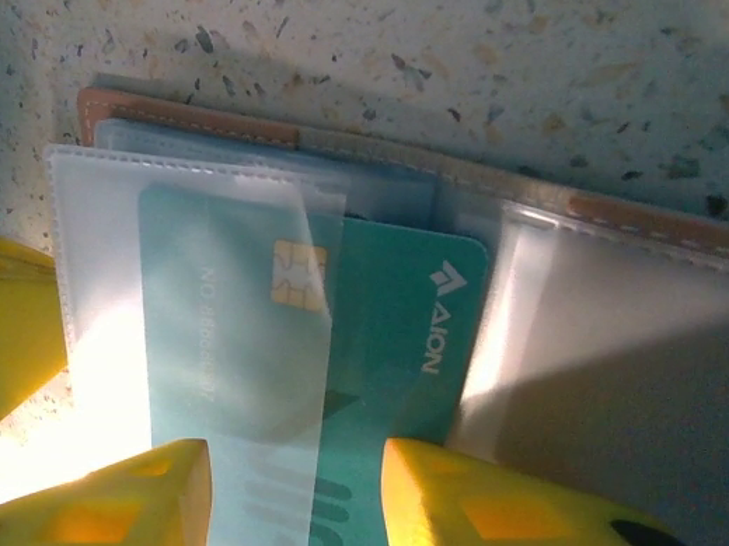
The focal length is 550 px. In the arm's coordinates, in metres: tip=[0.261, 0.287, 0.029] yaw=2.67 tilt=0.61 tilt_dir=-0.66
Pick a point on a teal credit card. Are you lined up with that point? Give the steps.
Teal credit card: at (303, 333)
Where the gripper would land if lowered vertically: (329, 433)
Error right in the picture ≈ -0.005 m
Error up in the picture ≈ 0.019 m
Picture right, in the arm's axes = (cos(yaw), sin(yaw)) = (cos(2.67), sin(2.67)) = (-0.891, 0.454)
Picture up, in the arm's axes = (-sin(yaw), cos(yaw)) = (-0.454, -0.891)
Move = error right × picture right + error up × picture up = -0.005 × (-0.891, 0.454) + 0.019 × (-0.454, -0.891) = (-0.004, -0.019) m
Goal = tip + move = (0.261, 0.287) + (-0.004, -0.019) = (0.257, 0.268) m
Distance to move = √((-0.004)² + (-0.019)²) = 0.019 m
Lined up (within 0.02 m)? 0.019 < 0.02, so yes
